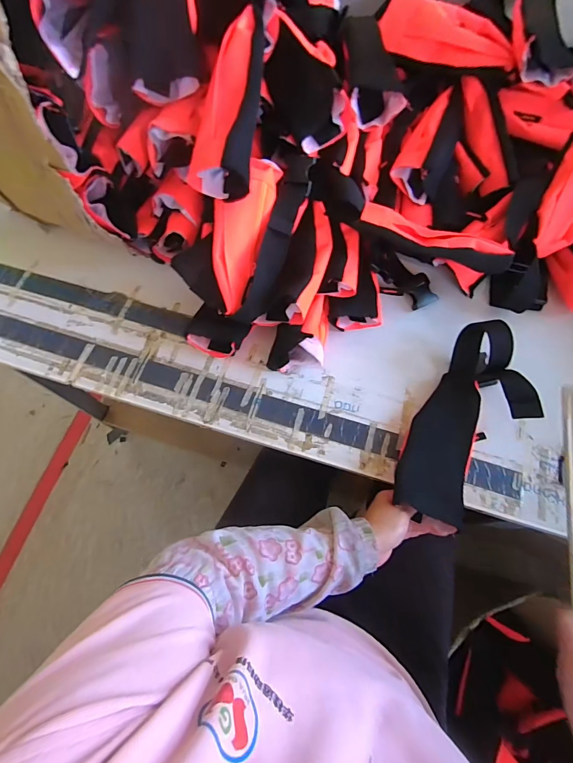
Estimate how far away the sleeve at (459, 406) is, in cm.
51.5
